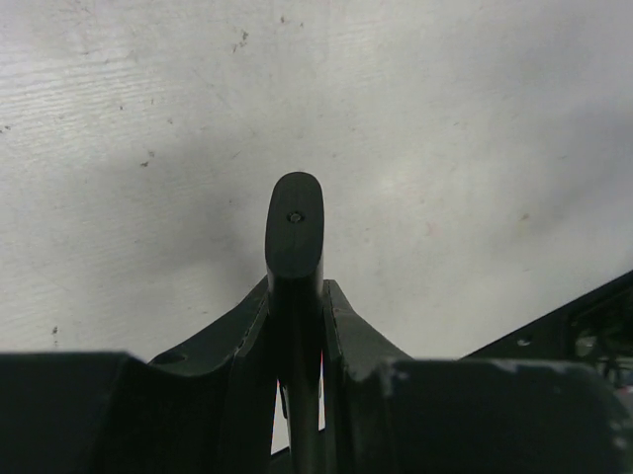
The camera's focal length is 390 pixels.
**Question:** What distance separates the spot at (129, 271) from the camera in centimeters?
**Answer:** 20.8 cm

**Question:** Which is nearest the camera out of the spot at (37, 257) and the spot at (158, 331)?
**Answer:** The spot at (37, 257)

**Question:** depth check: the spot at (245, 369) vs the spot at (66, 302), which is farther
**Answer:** The spot at (66, 302)

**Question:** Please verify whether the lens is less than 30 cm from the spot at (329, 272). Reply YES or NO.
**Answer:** YES

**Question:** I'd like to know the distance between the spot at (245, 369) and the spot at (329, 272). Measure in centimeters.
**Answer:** 18.9 cm

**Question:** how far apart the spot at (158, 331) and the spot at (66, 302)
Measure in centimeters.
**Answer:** 4.9 cm

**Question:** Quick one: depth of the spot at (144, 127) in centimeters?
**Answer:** 19.5 cm

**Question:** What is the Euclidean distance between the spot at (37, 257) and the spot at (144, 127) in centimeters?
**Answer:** 8.3 cm

